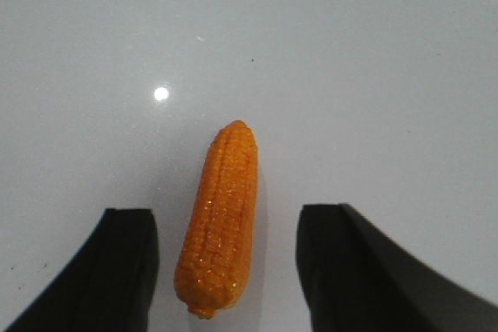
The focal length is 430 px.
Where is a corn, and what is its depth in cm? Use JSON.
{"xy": [214, 259], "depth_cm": 25.2}
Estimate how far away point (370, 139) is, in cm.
34.6
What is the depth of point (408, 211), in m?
0.319
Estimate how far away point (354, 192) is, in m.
0.327
